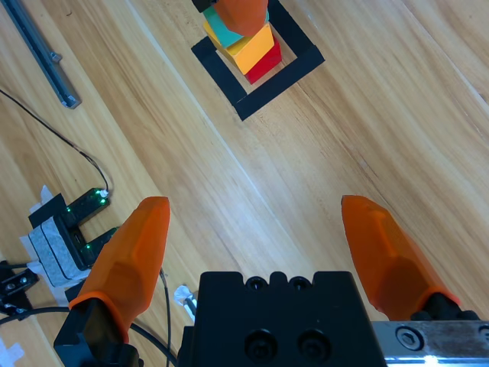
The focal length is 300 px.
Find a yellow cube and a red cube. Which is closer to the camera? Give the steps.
Yellow cube: at (248, 50), depth ≈ 24.1 cm
Red cube: at (272, 57), depth ≈ 28.4 cm
Depths: 24.1 < 28.4
Closer: yellow cube
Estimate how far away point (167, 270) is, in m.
0.329
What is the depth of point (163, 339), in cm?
32.9
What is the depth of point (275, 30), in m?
0.308
